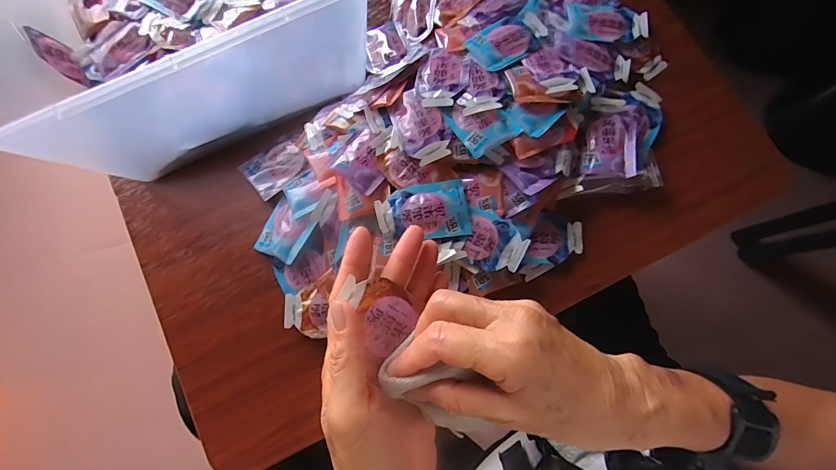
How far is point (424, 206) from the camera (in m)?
0.335
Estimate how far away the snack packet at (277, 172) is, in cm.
37.8
